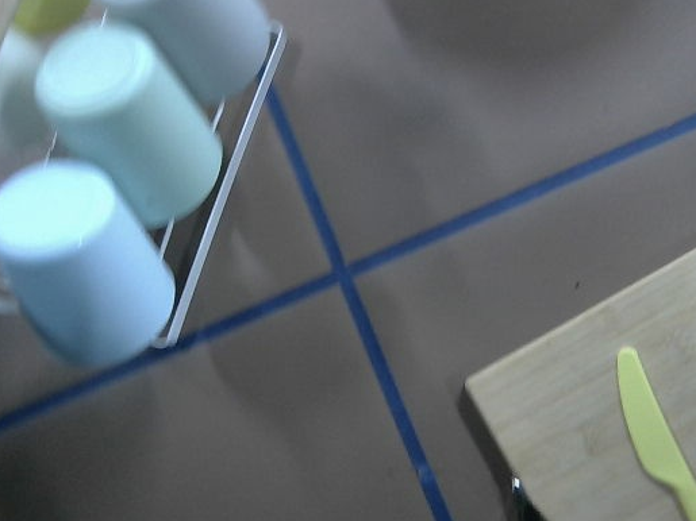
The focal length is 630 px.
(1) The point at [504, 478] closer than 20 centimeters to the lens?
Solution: no
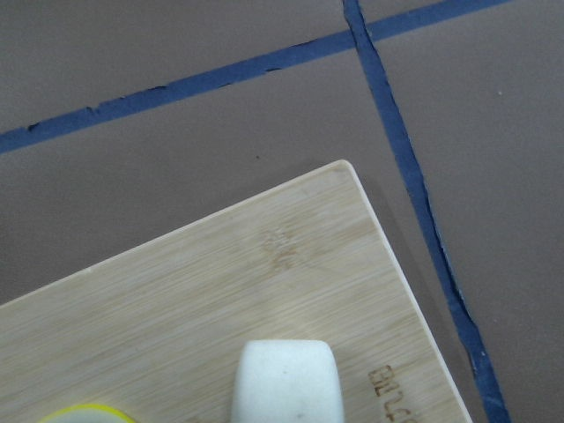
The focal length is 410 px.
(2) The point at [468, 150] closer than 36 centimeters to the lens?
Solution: yes
